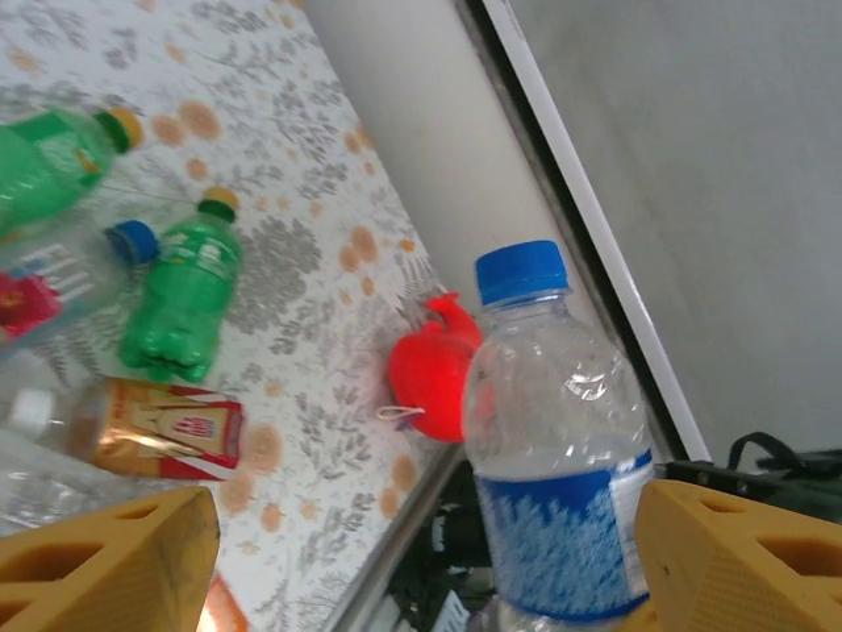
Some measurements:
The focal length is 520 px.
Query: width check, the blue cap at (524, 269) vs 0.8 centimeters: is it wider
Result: Yes.
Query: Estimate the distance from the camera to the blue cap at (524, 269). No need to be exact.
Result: ~17 centimeters.
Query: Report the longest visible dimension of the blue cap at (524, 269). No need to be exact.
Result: ~3 centimeters.
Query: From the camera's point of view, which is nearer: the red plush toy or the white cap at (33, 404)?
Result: The white cap.
